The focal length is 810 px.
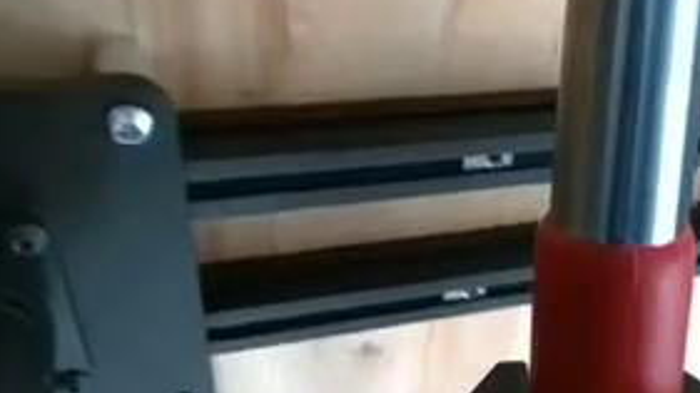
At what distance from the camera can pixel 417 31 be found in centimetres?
20.6

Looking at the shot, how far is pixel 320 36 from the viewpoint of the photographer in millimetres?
201

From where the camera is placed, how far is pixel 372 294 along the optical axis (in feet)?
0.808

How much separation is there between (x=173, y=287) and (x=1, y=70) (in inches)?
2.40

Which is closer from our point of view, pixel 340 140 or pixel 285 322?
pixel 340 140

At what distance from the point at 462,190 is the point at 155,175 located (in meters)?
0.081

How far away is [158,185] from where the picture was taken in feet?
0.628

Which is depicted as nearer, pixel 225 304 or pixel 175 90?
pixel 175 90

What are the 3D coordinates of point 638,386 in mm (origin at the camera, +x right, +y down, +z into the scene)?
(27, 18, 72)

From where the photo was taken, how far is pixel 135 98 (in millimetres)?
179

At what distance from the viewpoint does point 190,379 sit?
0.237 meters

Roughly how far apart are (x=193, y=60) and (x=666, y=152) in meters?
0.147

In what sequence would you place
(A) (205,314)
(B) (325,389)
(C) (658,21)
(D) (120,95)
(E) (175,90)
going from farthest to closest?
(B) (325,389) → (A) (205,314) → (E) (175,90) → (D) (120,95) → (C) (658,21)

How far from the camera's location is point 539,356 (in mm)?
77

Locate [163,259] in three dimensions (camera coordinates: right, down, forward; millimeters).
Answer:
(-43, 16, 206)

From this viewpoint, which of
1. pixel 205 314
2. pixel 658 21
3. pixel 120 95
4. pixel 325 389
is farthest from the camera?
pixel 325 389

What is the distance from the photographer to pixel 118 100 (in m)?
0.178

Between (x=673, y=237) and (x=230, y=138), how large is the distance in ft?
0.491

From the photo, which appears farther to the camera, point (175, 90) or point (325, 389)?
point (325, 389)

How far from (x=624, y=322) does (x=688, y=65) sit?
24 millimetres

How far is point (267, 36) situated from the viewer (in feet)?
0.653

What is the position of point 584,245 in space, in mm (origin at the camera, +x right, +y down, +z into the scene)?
(22, 4, 72)
